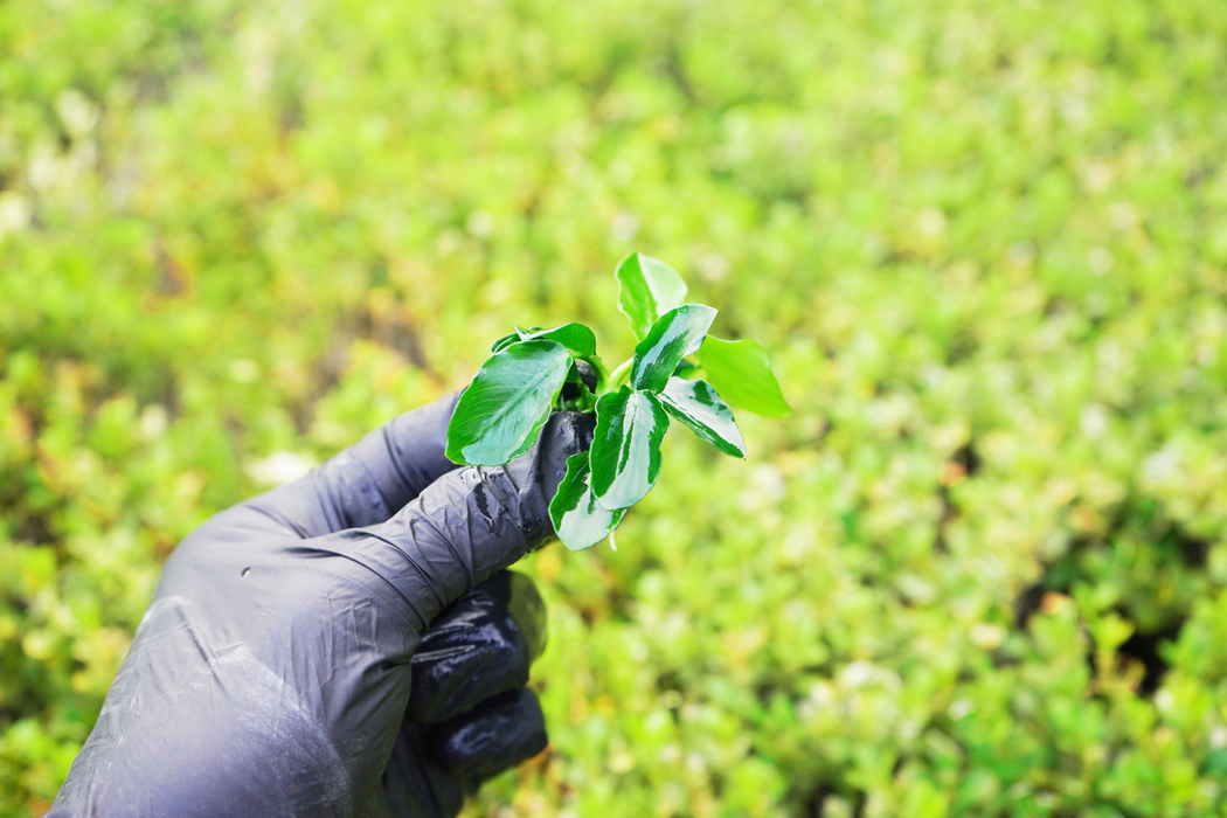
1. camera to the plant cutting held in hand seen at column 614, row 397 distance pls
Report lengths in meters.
0.206 m
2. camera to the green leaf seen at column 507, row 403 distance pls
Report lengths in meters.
0.207 m
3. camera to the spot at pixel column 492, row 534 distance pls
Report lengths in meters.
0.234 m
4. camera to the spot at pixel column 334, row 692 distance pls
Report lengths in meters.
0.217 m
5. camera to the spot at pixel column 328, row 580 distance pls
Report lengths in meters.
0.227 m
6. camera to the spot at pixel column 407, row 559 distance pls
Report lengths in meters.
0.231 m
